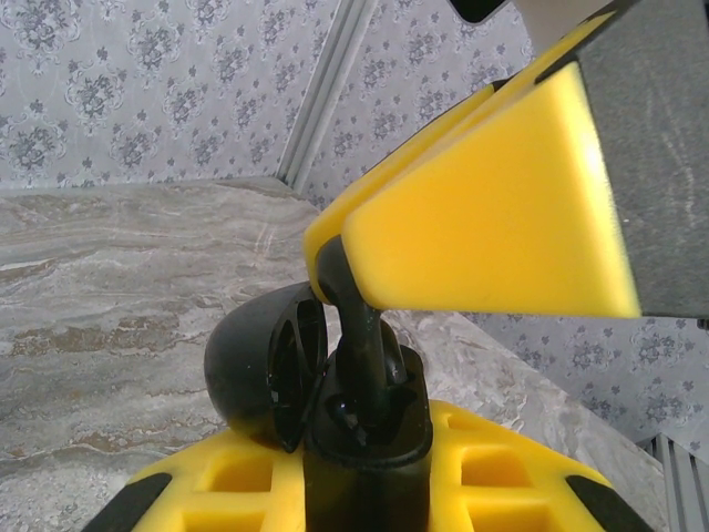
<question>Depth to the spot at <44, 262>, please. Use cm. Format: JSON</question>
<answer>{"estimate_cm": 38.4}</answer>
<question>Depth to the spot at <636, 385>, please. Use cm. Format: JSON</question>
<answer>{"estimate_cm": 61.3}</answer>
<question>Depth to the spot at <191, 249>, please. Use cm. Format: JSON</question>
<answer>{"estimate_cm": 49.1}</answer>
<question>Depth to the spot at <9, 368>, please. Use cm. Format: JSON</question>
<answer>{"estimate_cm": 29.3}</answer>
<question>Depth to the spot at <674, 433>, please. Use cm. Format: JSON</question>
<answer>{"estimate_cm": 60.1}</answer>
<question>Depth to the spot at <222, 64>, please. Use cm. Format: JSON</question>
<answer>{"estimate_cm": 59.2}</answer>
